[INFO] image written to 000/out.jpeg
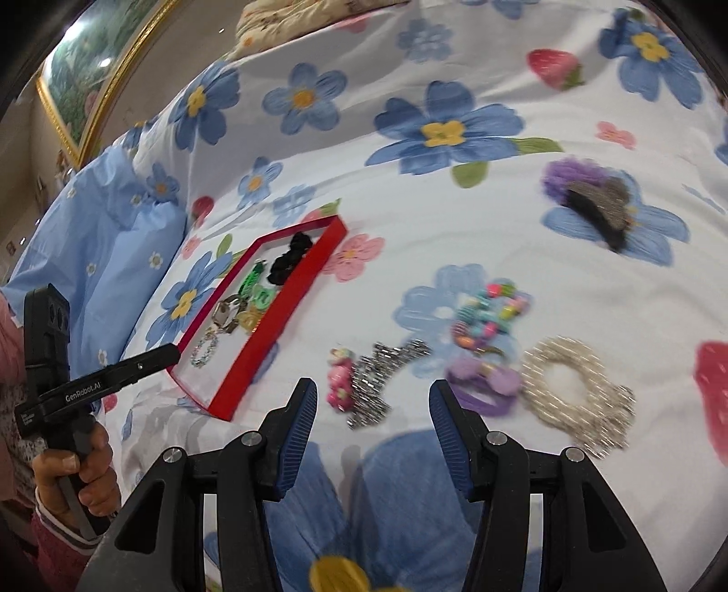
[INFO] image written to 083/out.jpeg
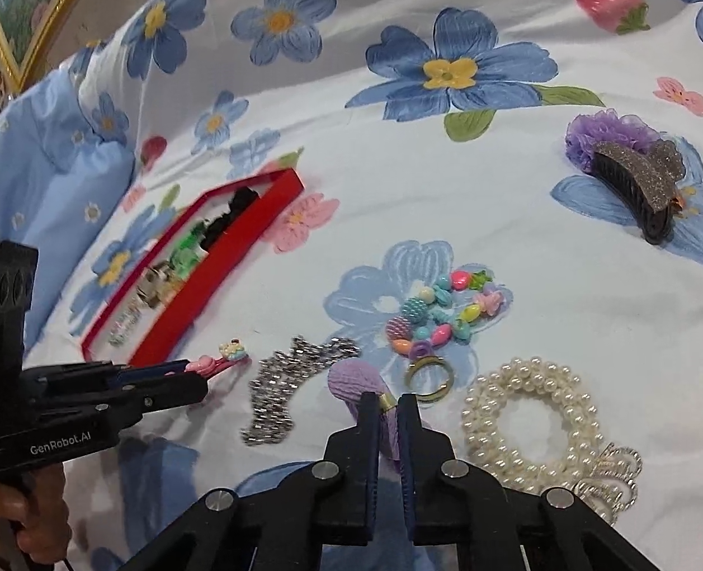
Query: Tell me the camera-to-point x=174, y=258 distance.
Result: 385mm
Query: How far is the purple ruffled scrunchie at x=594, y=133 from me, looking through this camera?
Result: 201mm
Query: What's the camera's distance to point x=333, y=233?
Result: 273mm
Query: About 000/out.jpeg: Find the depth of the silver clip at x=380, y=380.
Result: 206mm
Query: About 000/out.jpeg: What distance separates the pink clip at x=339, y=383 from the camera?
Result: 205mm
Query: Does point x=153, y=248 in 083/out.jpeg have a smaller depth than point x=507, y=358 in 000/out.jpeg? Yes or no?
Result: No
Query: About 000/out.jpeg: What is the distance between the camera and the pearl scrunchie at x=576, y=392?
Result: 129mm
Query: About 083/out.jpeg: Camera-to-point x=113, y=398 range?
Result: 131mm
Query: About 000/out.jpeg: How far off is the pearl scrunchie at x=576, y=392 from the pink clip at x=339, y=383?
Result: 164mm
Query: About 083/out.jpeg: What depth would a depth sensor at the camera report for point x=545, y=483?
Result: 94mm
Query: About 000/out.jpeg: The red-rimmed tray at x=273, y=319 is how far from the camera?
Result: 285mm
